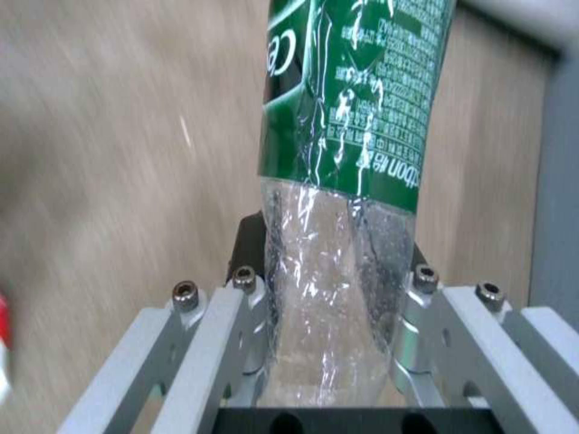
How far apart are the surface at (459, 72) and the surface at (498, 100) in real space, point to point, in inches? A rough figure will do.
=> 4
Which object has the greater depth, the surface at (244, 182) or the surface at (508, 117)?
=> surface at (508, 117)
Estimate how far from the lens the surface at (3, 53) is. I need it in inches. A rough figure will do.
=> 19
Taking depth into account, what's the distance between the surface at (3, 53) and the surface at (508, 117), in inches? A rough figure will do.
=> 37
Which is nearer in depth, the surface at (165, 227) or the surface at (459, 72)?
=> surface at (165, 227)
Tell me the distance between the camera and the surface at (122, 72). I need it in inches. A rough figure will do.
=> 20
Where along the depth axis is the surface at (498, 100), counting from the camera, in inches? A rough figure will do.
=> 24
